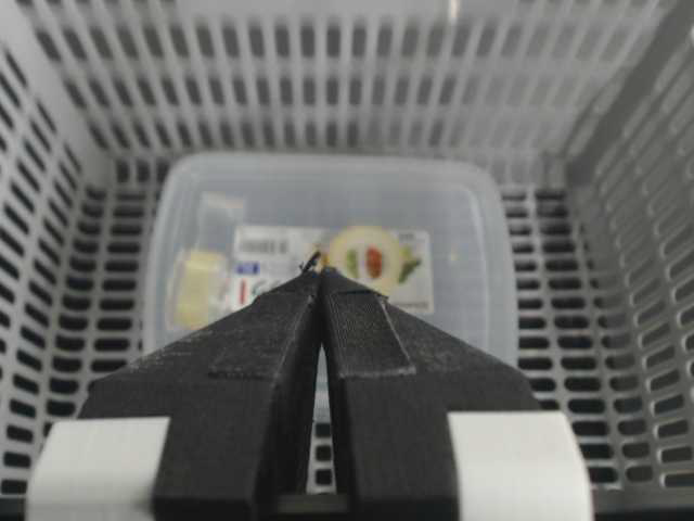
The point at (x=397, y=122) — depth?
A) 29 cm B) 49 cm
B) 49 cm
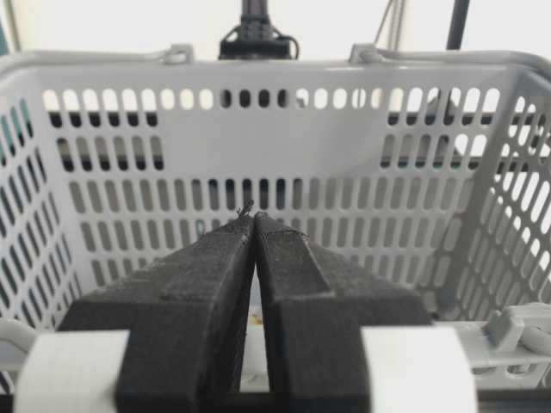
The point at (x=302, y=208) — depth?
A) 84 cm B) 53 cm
B) 53 cm
